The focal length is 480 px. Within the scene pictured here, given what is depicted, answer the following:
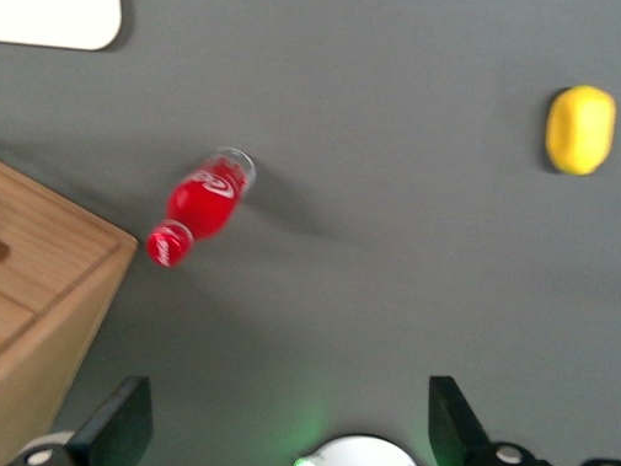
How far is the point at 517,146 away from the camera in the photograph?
46.8 cm

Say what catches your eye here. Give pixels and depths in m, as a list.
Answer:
- bottle [202,207]: 0.385 m

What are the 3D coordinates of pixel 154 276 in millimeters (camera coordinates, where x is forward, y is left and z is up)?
(565, 185, -51)

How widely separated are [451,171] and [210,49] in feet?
0.881

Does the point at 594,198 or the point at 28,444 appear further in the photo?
the point at 28,444

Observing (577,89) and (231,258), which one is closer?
(577,89)

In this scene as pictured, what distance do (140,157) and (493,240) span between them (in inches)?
15.36

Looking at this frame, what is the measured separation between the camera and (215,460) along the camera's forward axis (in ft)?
2.259

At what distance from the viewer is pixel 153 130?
1.610 ft

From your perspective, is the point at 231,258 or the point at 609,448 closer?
the point at 231,258

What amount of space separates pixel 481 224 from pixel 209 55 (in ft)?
1.077

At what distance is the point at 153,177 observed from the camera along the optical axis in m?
0.513

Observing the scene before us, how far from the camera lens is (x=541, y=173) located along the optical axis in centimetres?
47.8

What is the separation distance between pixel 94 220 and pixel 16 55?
0.181 meters

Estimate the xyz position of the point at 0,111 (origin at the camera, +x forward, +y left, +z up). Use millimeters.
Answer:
(495, 327, 128)

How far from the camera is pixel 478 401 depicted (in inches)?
23.85

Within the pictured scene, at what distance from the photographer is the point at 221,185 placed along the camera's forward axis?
41.1 centimetres

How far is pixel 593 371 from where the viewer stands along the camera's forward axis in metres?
0.574
